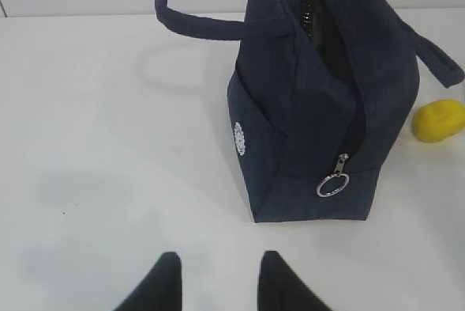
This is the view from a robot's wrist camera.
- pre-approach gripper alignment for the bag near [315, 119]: 0.079 meters right, 0.003 meters up.
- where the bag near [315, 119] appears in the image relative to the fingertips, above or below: Above.
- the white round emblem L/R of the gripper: Right.
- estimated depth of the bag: 0.313 meters.
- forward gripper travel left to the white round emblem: 0.297 meters.
